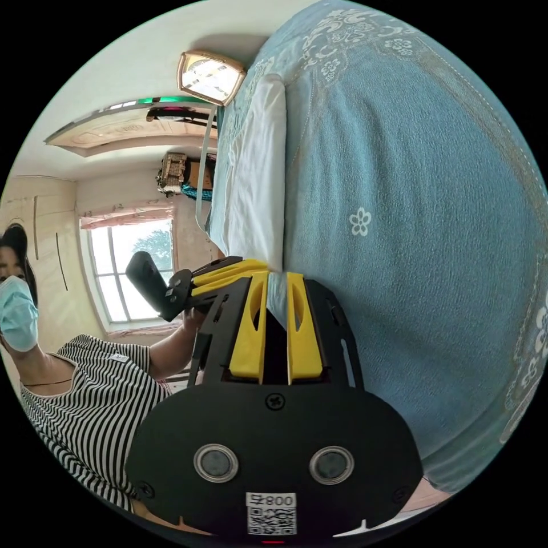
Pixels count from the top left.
Operator: How far does the camera sit from the spot at x=189, y=184 in cm? Leave out the unit.
Robot: 201
Operator: Would you say the spot at x=137, y=245 is behind the spot at x=306, y=197, depth-wise, from the camera's view? (Y/N)
Robot: Y.
Operator: Does the spot at x=337, y=278 appear closer to the camera than the spot at x=374, y=161 in this picture? (Y/N)
Robot: N.
Operator: Estimate the distance between the camera and the spot at x=391, y=323. [cm] Leave out the unit.
Robot: 8
Operator: I'd like the distance from the camera to the spot at x=387, y=355. [cm] Leave out the unit.
Robot: 8
Operator: Estimate the true distance between the spot at x=137, y=245 and the spot at x=374, y=161. [cm] Leave out the unit.
Robot: 408
